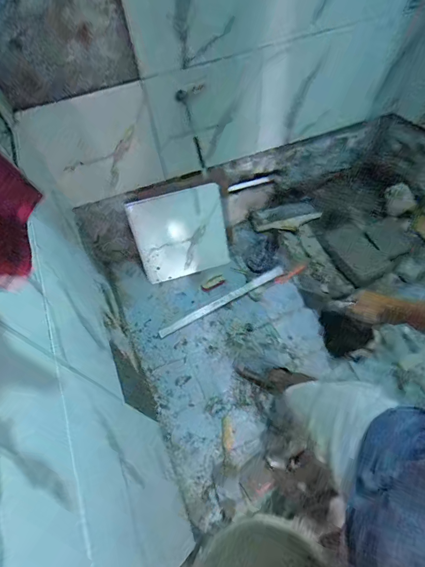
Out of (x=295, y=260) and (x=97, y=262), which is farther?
(x=295, y=260)

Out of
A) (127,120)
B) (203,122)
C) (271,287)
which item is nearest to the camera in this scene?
(127,120)

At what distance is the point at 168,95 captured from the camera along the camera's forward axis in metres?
1.161

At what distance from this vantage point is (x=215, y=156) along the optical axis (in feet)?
4.868

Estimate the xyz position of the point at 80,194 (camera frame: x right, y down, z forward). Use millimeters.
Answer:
(-512, -345, 1266)

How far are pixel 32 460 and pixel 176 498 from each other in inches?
34.45

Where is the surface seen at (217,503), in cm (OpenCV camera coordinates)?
(1.8, 73.9, 109.2)

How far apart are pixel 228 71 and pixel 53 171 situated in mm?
692

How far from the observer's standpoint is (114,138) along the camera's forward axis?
1193 mm

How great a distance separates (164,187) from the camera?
4.544 feet

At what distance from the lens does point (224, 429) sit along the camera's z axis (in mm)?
1221

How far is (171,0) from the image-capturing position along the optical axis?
0.885 m

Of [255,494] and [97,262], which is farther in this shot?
[97,262]

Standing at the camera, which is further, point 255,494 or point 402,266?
point 402,266

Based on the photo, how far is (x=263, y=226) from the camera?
1691 millimetres

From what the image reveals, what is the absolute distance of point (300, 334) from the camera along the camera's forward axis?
1428 mm

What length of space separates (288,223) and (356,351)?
76.2cm

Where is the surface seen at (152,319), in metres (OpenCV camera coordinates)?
(-0.274, 0.167, 1.492)

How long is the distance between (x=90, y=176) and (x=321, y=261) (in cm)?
115.4

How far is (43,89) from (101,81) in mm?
176

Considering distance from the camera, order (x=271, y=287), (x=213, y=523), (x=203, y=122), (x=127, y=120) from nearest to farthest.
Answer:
(x=213, y=523) < (x=127, y=120) < (x=203, y=122) < (x=271, y=287)

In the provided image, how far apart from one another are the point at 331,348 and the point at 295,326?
0.181m

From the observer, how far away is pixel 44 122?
104.4 cm
